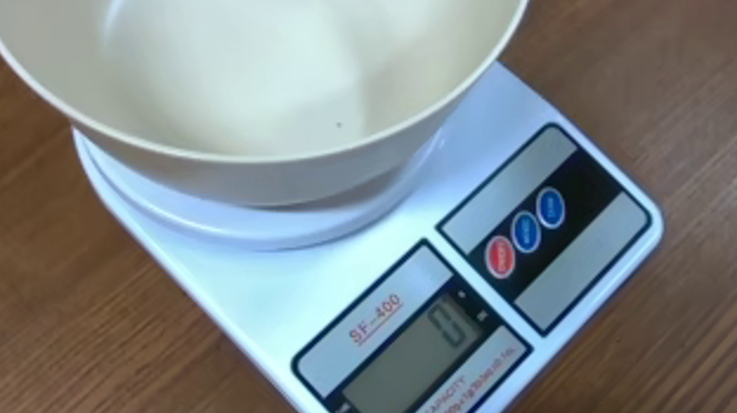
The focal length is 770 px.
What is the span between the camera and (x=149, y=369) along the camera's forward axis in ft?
0.90

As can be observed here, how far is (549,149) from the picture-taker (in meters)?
0.30

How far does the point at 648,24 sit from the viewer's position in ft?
1.17

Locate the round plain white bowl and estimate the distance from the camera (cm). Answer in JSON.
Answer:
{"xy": [246, 10], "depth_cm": 29.4}

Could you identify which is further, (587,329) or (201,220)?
(587,329)

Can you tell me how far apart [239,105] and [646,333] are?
0.18 meters

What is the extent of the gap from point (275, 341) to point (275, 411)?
3.1 cm

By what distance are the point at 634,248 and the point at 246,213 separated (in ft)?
0.47

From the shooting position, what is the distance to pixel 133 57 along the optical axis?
276mm

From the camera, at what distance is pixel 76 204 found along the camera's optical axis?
0.985 ft

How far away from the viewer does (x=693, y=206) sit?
0.32 meters

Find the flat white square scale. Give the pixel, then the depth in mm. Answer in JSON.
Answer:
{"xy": [421, 345], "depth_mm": 265}

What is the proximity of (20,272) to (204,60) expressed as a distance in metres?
0.11

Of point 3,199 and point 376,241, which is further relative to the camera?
point 3,199

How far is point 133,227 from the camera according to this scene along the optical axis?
0.27 meters

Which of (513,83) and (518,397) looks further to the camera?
(513,83)

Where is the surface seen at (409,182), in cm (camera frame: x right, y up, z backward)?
(1.5, 0.8, -27.6)

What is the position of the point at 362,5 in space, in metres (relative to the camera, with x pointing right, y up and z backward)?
(-0.003, 0.076, -0.299)

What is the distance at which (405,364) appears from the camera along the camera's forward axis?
26.1cm
